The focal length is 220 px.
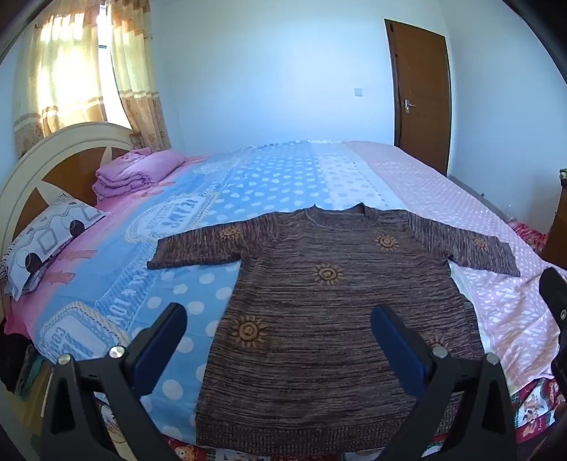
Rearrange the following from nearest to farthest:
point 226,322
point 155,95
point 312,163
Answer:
1. point 226,322
2. point 312,163
3. point 155,95

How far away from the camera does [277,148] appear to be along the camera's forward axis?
1426 mm

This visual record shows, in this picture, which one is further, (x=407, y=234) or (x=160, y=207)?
(x=160, y=207)

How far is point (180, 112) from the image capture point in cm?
217.3

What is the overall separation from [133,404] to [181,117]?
2848 millimetres

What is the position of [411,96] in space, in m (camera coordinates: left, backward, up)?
(-1.484, -1.900, 1.577)

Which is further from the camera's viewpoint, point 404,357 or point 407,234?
point 407,234

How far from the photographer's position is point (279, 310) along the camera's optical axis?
0.322 metres

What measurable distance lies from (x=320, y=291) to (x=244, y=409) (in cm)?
21.5

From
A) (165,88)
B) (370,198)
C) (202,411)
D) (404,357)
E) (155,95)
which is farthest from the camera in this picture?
(165,88)

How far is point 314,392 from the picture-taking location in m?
0.216

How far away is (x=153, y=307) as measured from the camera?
12.99 inches

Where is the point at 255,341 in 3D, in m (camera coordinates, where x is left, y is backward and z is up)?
(0.040, -0.281, -0.155)

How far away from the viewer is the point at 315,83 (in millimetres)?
2012

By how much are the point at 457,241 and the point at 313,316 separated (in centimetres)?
38.9

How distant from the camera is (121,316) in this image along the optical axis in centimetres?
30.4

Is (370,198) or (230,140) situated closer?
(370,198)

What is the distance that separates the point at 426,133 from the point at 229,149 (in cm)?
241.5

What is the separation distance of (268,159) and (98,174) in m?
1.077

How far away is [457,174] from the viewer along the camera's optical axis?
2.184 meters

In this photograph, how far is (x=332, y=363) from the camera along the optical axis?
24.3 centimetres

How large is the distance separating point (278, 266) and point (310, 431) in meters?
0.289

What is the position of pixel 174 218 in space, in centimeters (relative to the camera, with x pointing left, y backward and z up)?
(34.6, -64.0, 4.2)
